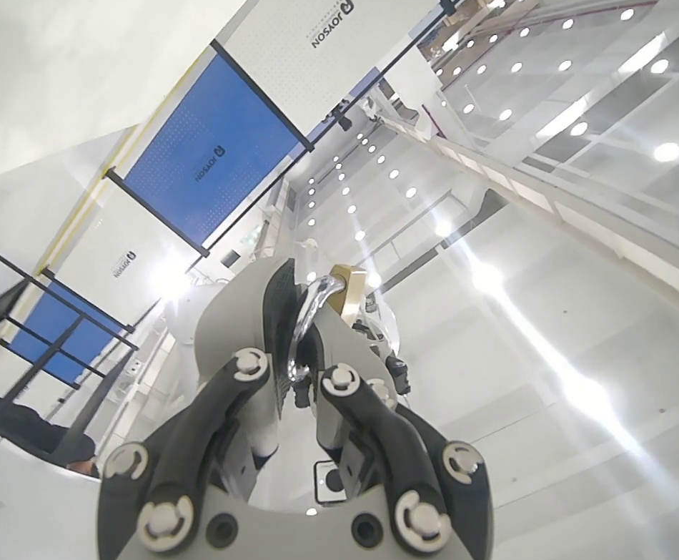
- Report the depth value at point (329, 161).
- 11.98 m
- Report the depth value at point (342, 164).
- 11.96 m
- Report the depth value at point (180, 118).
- 3.01 m
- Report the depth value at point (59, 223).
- 3.22 m
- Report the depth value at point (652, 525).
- 5.22 m
